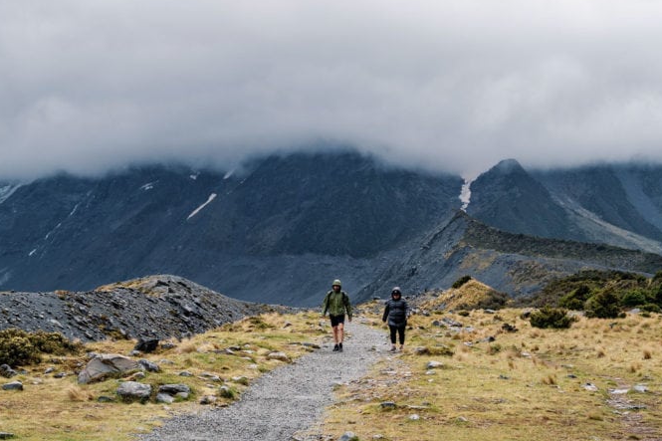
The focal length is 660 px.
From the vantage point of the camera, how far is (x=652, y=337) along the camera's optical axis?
1318 inches

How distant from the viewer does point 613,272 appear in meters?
80.8

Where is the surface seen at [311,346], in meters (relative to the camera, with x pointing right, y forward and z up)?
(-1.03, 32.90, -6.25)

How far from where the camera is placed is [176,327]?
45551mm

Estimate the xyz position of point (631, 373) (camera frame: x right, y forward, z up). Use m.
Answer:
(10.98, 25.18, -5.60)

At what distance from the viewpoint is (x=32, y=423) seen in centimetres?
1475

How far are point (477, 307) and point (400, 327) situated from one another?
134 ft

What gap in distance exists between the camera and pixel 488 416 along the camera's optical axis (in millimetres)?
17073

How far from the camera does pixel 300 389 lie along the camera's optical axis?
2152 centimetres

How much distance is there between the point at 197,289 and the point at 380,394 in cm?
4217

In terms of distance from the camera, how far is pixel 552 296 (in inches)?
2849

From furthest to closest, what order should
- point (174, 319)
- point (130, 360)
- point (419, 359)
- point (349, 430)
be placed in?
point (174, 319) → point (419, 359) → point (130, 360) → point (349, 430)

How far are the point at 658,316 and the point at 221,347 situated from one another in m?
27.6

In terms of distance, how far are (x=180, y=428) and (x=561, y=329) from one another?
3126cm

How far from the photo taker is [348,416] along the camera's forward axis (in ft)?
55.8

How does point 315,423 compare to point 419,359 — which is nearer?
point 315,423

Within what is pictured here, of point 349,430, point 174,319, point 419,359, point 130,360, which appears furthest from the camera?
point 174,319

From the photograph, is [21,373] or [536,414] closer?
[536,414]

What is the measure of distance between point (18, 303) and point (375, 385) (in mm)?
23495

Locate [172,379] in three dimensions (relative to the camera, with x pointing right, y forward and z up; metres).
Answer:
(-4.73, 19.61, -4.74)

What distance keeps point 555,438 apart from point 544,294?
6417cm

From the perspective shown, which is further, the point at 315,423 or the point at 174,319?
the point at 174,319

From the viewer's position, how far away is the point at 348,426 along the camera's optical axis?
15.7 meters
